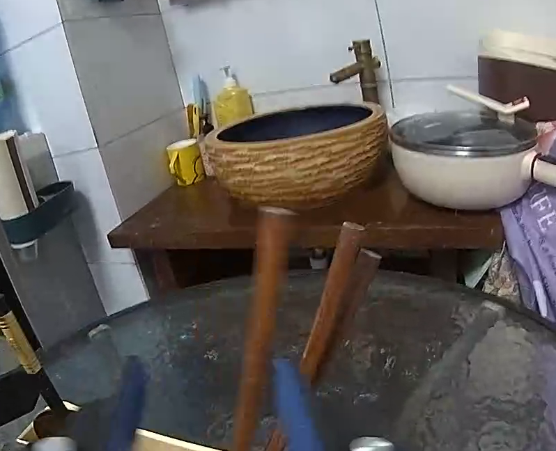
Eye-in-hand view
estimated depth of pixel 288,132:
1.037m
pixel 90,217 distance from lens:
0.972m
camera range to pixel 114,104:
0.929m
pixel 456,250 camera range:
0.689m
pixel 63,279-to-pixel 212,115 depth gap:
0.192m
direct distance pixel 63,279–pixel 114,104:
0.449m
